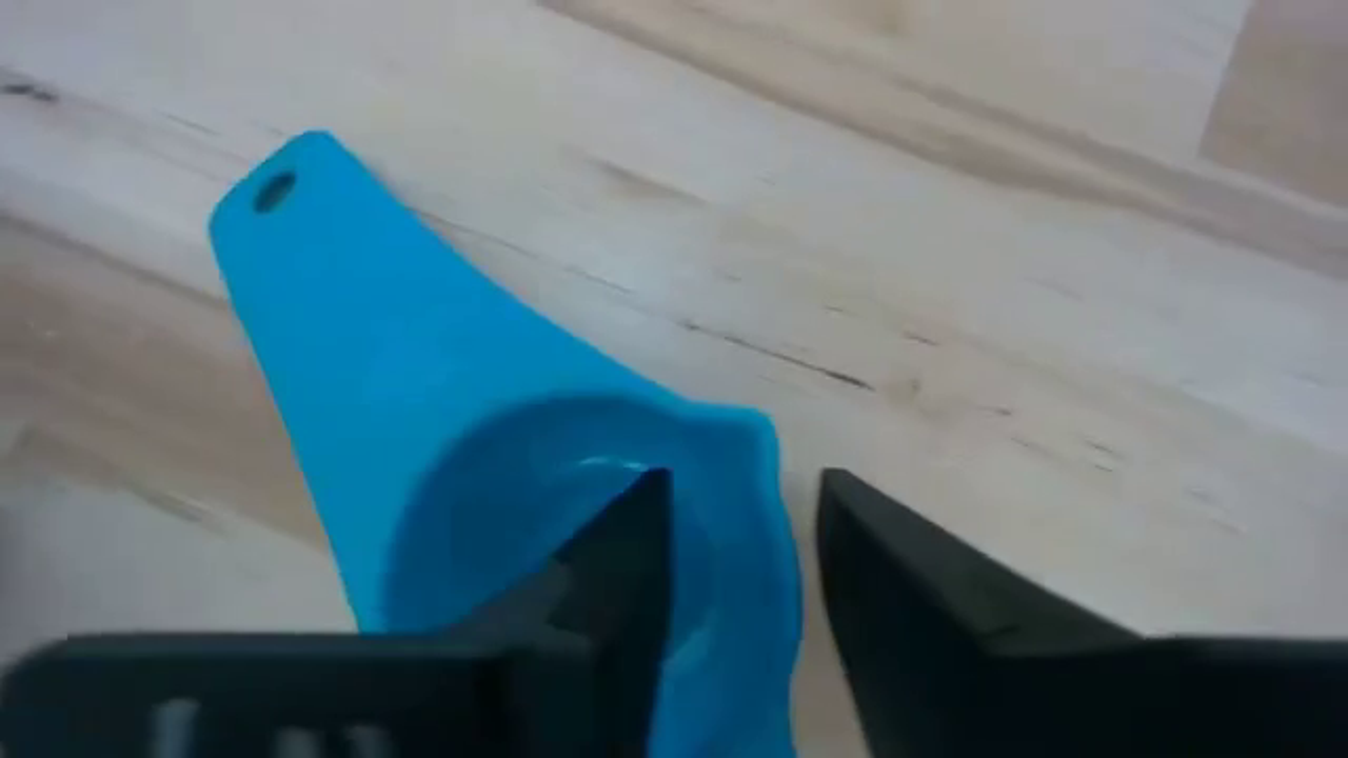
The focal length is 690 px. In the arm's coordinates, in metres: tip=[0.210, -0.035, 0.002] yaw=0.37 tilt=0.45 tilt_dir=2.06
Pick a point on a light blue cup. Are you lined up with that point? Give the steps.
Light blue cup: pixel (506, 485)
Where the gripper would land: (745, 499)
Gap right in the image ≈ -0.038 m
Gap up in the image ≈ 0.002 m
Image right, in the arm's axes = (cos(yaw), sin(yaw)) = (cos(0.37), sin(0.37)) = (0.932, 0.362)
Image up, in the arm's axes = (-sin(yaw), cos(yaw)) = (-0.362, 0.932)
Move = gap right × image right + gap up × image up = -0.038 × (0.932, 0.362) + 0.002 × (-0.362, 0.932) = (-0.036, -0.012) m
Goal = tip + move = (0.210, -0.035) + (-0.036, -0.012) = (0.174, -0.047) m
Distance to move = √((-0.036)² + (-0.012)²) = 0.038 m
Lined up (within 0.02 m)? 0.038 ≥ 0.02, so no
